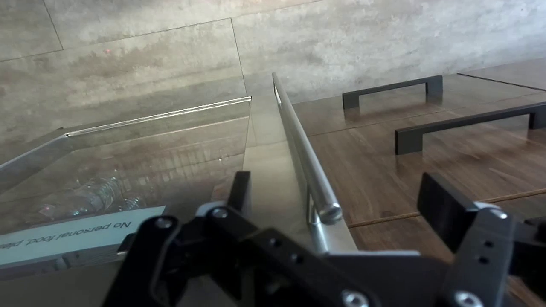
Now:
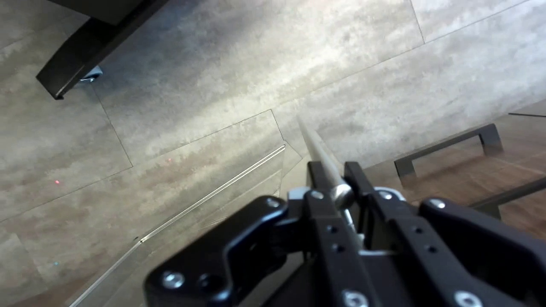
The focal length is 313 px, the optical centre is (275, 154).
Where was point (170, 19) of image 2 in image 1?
out of view
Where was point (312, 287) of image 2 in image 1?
on the gripper
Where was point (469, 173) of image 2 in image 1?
[407, 113]
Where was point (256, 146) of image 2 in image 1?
[208, 56]
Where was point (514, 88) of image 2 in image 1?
[469, 52]
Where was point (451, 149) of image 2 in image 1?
[398, 94]
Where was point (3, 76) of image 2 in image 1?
out of view
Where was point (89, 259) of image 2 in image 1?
[3, 146]
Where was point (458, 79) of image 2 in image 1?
[422, 31]
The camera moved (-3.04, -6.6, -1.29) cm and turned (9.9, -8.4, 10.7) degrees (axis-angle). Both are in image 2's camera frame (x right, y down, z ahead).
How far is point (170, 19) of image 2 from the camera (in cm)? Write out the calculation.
Same point in image 1: out of view, so can't triangulate
Depth ≈ 86.8 cm
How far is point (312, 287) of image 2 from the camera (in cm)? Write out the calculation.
Same point in image 1: it moves with the camera, so can't triangulate
Depth ≈ 8.1 cm
